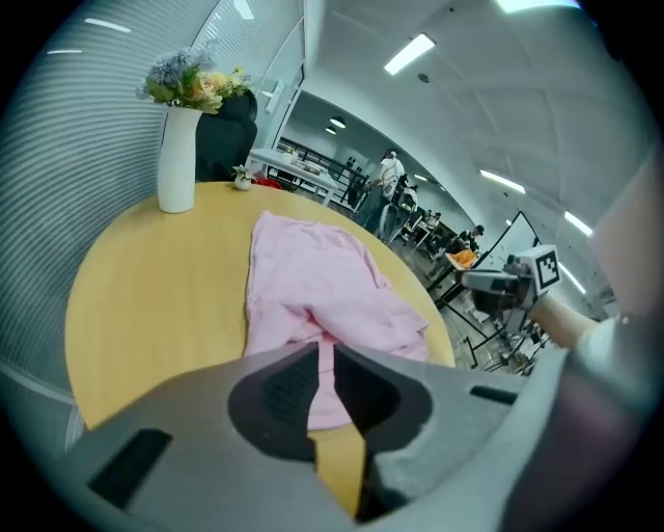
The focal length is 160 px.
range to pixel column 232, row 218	36.3 centimetres
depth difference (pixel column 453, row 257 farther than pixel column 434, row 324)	183.3 centimetres
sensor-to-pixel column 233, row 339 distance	17.3 centimetres
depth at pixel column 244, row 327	19.2 centimetres
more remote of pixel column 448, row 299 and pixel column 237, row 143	pixel column 448, row 299
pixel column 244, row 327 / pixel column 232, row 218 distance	30.2 centimetres
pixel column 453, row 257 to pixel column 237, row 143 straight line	309.2 centimetres
